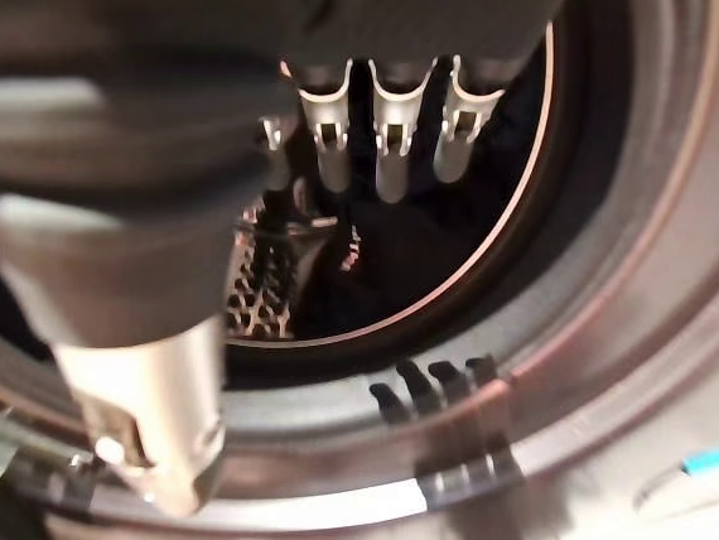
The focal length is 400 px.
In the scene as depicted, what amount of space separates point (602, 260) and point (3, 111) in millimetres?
185

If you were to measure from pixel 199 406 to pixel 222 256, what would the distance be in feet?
0.118

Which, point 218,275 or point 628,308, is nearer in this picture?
point 218,275

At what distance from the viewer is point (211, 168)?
2.36 inches

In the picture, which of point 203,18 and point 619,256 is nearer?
point 203,18

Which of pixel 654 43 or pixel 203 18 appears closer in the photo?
pixel 203 18

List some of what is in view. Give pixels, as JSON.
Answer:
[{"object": "dark drum", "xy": [434, 252]}]

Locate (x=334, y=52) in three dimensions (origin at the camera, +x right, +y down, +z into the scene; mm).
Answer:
(-4, -38, 72)

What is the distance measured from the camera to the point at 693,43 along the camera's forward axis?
130 millimetres

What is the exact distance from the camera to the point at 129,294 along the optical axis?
0.064m

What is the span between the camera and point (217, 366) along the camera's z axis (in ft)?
0.285

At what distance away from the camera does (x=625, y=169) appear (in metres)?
0.160

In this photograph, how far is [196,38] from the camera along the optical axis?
0.050 meters

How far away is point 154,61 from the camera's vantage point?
48 millimetres

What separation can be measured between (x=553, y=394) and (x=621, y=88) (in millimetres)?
127

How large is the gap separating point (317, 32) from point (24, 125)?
4.5 centimetres

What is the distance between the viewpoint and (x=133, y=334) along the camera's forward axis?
69mm

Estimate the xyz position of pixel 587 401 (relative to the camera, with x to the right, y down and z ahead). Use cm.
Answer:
(10.2, 5.9, 18.1)
